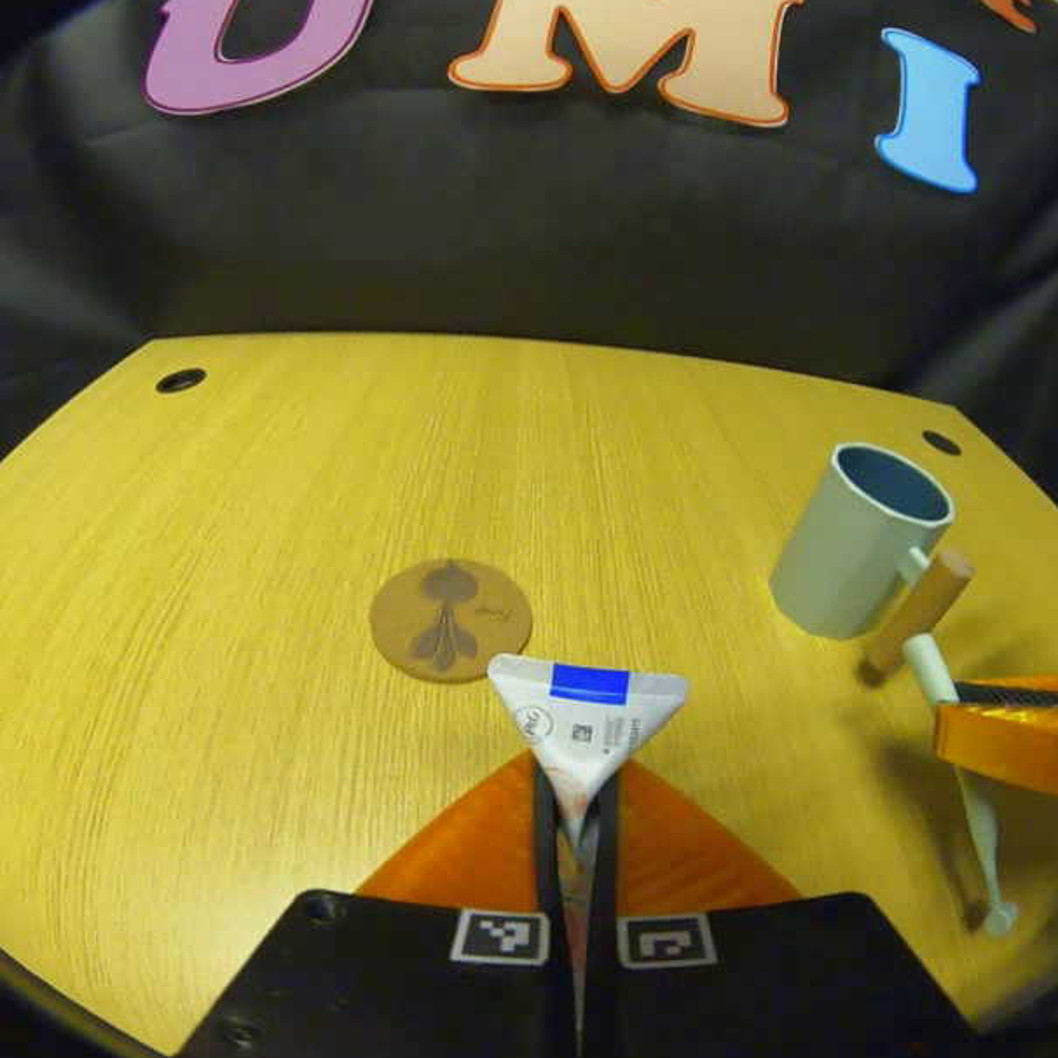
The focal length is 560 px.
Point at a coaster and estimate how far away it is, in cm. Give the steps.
Location: (451, 615)
Opposite edges: (370, 620), (529, 620)
Size in the image = 529 - 370 = 159 px
Actual size ≈ 8.3 cm
Depth = focal length * actual size / size in the image = 560 * 8.3 / 159 = 29.2 cm
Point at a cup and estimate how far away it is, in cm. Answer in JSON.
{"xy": [861, 554], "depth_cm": 25.3}
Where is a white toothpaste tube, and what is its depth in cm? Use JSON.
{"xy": [590, 714], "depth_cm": 12.8}
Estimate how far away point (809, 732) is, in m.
0.25
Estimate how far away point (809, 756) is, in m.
0.24
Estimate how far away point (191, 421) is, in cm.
39.3
